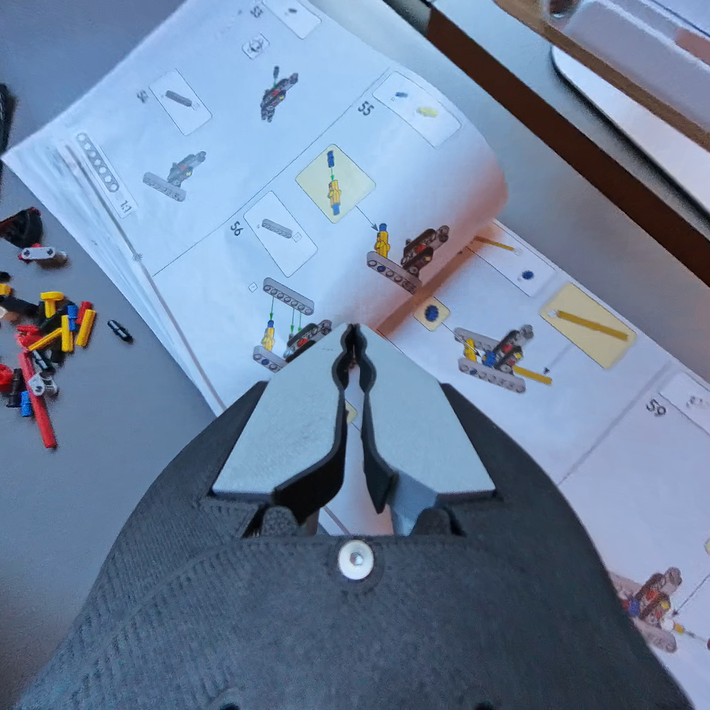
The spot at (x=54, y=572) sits 172mm from the camera.
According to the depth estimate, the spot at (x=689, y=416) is 152mm from the camera.
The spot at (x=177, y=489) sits 64mm from the camera.
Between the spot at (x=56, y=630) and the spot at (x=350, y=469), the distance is 190mm.
